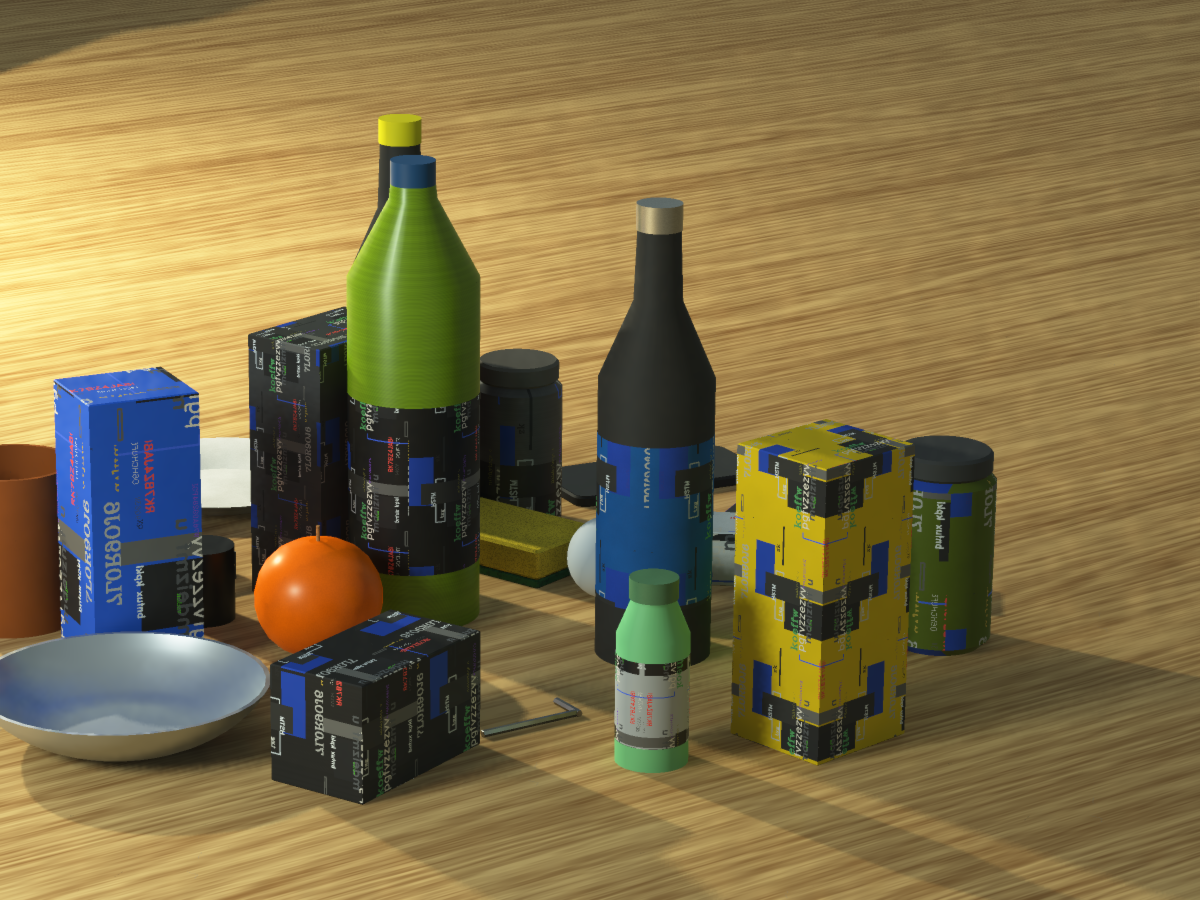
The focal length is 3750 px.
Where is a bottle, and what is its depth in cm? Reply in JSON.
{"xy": [652, 676], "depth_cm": 223.8}
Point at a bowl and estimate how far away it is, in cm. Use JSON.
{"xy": [127, 693], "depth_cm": 235.6}
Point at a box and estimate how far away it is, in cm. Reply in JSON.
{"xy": [375, 706], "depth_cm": 219.6}
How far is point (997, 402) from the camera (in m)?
3.032
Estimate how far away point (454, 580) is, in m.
2.489
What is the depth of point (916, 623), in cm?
245.1
